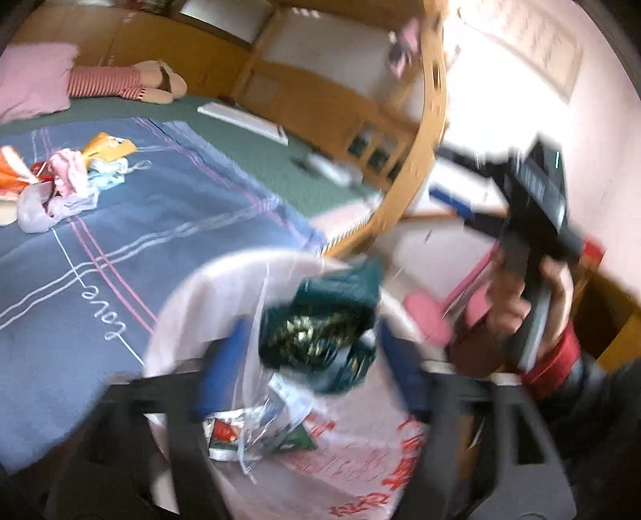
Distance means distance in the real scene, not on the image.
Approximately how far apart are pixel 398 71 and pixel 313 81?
76.5cm

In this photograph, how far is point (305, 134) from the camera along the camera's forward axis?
55.88 inches

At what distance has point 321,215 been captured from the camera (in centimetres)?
62.8

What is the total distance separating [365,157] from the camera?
4.333 feet

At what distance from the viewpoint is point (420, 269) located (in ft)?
4.895

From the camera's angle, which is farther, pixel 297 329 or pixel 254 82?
pixel 254 82

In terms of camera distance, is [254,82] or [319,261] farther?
[254,82]

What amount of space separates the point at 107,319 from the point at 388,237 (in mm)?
1514

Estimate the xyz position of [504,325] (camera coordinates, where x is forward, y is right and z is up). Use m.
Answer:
(0.173, 0.184, -0.064)

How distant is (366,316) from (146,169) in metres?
0.478

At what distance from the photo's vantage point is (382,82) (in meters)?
1.166

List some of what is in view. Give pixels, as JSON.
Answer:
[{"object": "green wrapper", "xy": [321, 332]}]

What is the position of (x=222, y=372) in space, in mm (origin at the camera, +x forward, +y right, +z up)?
(79, -32, -42)

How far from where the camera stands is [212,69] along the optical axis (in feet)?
4.098

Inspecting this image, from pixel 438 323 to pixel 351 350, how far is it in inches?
55.58

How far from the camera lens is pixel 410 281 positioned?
1.531m

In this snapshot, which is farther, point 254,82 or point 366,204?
point 254,82

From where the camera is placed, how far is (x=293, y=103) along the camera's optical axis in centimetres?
138.7
